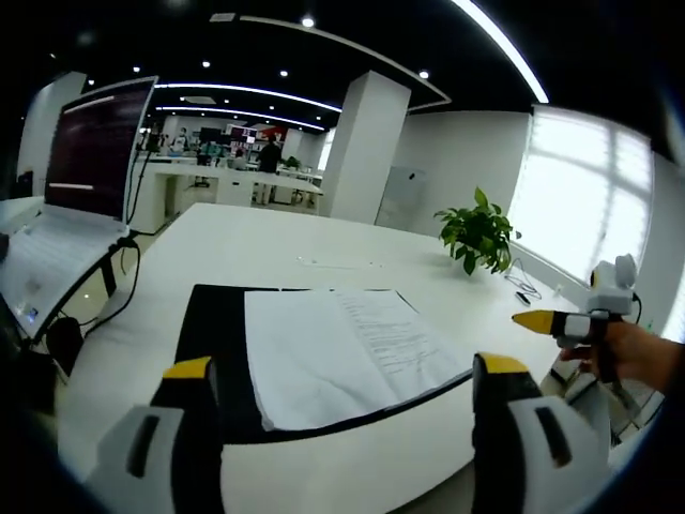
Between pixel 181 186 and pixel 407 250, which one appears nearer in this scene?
pixel 407 250

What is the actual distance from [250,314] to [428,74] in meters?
3.194

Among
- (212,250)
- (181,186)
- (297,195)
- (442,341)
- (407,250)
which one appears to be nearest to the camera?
(442,341)

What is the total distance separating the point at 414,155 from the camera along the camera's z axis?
3.497 meters

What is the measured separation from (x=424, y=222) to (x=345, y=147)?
159.0cm

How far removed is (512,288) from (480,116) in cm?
278.5

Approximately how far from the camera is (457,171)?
2.711 m

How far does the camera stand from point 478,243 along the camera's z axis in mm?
818

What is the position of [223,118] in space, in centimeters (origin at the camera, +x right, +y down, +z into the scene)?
(-369.3, -420.4, 515.4)

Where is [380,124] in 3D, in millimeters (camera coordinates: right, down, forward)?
(482, -1798, 2669)

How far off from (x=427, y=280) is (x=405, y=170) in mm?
3180

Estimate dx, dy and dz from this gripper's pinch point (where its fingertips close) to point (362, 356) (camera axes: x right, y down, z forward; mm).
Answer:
(24, 99, 218)

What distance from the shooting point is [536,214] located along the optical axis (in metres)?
1.757

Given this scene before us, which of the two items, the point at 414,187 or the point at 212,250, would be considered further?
the point at 414,187

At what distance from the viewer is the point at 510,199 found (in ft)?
6.677

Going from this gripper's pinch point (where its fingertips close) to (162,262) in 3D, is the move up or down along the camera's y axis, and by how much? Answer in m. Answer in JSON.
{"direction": "up", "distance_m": 0.045}

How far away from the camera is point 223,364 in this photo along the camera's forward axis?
251 millimetres

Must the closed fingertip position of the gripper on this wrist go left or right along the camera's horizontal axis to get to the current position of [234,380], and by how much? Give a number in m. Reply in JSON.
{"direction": "left", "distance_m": 0.146}

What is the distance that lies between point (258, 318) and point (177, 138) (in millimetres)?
6185

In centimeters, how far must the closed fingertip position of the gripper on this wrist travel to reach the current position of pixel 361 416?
18.1

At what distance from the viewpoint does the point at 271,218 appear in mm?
948

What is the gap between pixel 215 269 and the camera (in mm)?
463

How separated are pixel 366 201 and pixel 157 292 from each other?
9.919 feet

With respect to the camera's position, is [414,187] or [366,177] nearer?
[366,177]

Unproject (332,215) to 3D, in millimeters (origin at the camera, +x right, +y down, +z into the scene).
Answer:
(-171, -557, 3009)

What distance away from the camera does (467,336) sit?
18.02 inches

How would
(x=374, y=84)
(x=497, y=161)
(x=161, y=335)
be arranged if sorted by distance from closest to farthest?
(x=161, y=335), (x=497, y=161), (x=374, y=84)
